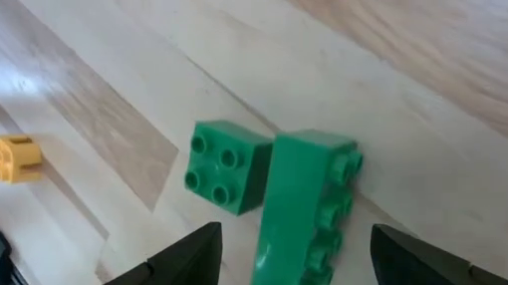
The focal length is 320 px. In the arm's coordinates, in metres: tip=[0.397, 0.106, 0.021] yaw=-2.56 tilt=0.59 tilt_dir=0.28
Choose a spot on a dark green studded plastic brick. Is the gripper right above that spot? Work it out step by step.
Dark green studded plastic brick: at (230, 154)
Going straight down, the gripper lands at: (300, 234)
Gap right in the picture ≈ -0.036 m
Gap up in the picture ≈ 0.024 m
Picture right, in the arm's axes = (cos(yaw), sin(yaw)) = (cos(-2.56), sin(-2.56)) = (-0.836, -0.549)
Picture up, in the arm's axes = (-sin(yaw), cos(yaw)) = (0.549, -0.836)
Move = gap right · picture right + gap up · picture up = -0.036 · (-0.836, -0.549) + 0.024 · (0.549, -0.836) = (0.043, 0.000) m
Target = tip + move = (0.397, 0.106) + (0.043, 0.000) = (0.440, 0.106) m
Distance to move = √(0.043² + 0.000²) = 0.043 m
Lined up (within 0.02 m)? 0.043 ≥ 0.02, so no
